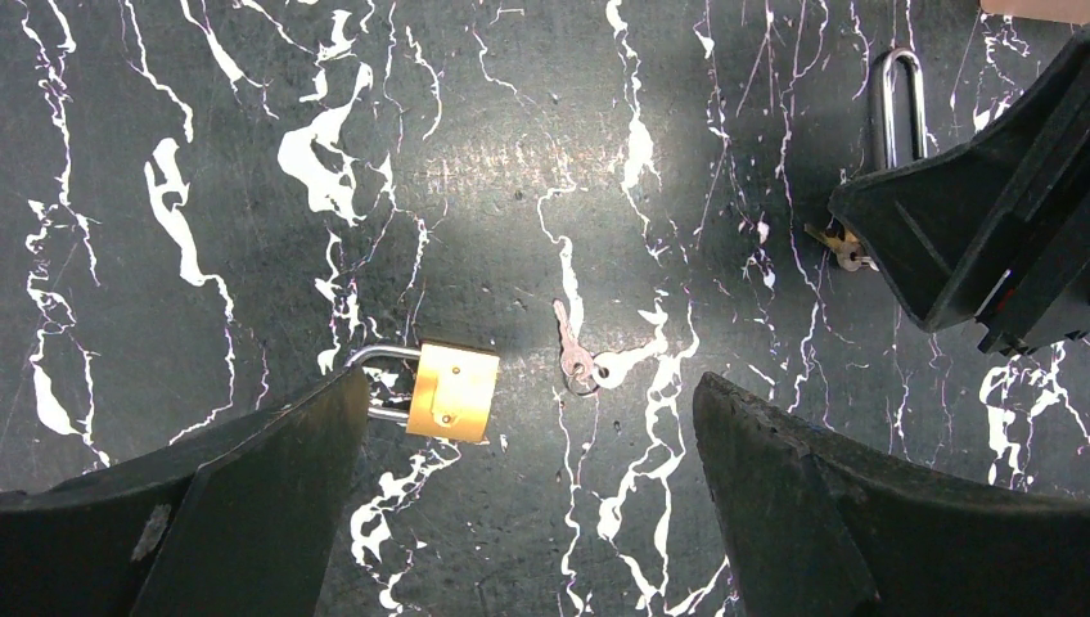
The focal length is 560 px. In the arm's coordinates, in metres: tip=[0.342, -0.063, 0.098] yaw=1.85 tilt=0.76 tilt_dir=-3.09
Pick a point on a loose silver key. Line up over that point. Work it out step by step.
Loose silver key: at (575, 357)
Going straight down, the gripper lands at: (485, 329)
Error right in the image ≈ 0.038 m
Error up in the image ≈ -0.013 m
Image right, in the arm's axes = (cos(yaw), sin(yaw)) = (cos(1.85), sin(1.85)) = (-0.276, 0.961)
Image up, in the arm's axes = (-sin(yaw), cos(yaw)) = (-0.961, -0.276)
Move = error right · image right + error up · image up = 0.038 · (-0.276, 0.961) + (-0.013) · (-0.961, -0.276) = (0.002, 0.040) m
Target = tip + move = (0.342, -0.063) + (0.002, 0.040) = (0.344, -0.023) m
Distance to move = √(0.002² + 0.040²) = 0.040 m
Lined up before the move (within 0.02 m)? 0.040 ≥ 0.02, so no
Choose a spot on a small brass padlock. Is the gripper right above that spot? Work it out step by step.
Small brass padlock: at (453, 391)
Going straight down, the gripper lands at: (485, 329)
Error right in the image ≈ -0.015 m
Error up in the image ≈ -0.022 m
Image right, in the arm's axes = (cos(yaw), sin(yaw)) = (cos(1.85), sin(1.85)) = (-0.276, 0.961)
Image up, in the arm's axes = (-sin(yaw), cos(yaw)) = (-0.961, -0.276)
Move = error right · image right + error up · image up = -0.015 · (-0.276, 0.961) + (-0.022) · (-0.961, -0.276) = (0.025, -0.008) m
Target = tip + move = (0.342, -0.063) + (0.025, -0.008) = (0.367, -0.071) m
Distance to move = √(0.025² + (-0.008)²) = 0.026 m
Lined up (within 0.02 m)? 0.026 ≥ 0.02, so no
